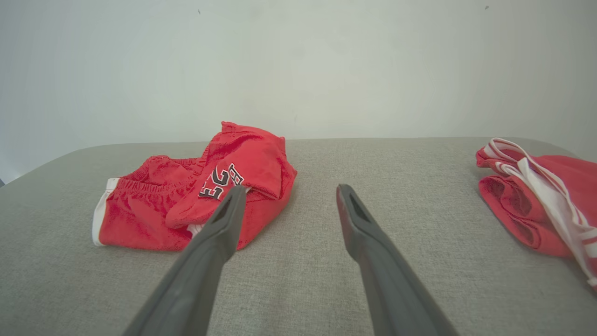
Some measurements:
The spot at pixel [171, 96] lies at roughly 58.4 cm from the camera.
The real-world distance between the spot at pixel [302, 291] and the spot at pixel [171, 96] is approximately 61.1 cm.
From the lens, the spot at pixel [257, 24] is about 48.1 cm away.
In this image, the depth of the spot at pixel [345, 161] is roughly 33.6 cm.
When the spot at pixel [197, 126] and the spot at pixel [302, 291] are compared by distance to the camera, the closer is the spot at pixel [302, 291].
